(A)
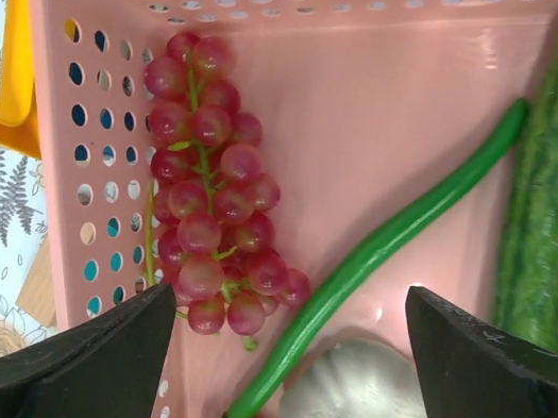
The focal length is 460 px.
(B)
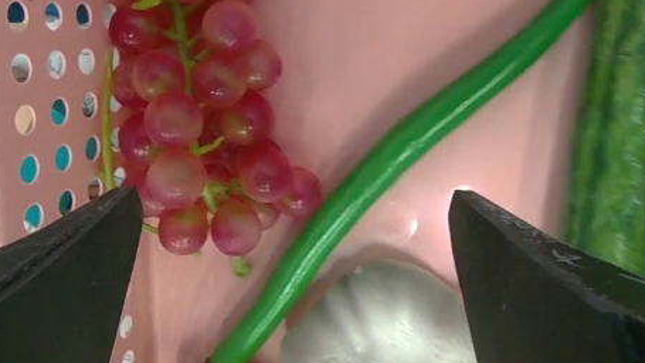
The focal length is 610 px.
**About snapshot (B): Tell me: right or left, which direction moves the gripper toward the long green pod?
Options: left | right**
right

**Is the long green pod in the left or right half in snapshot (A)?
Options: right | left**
right

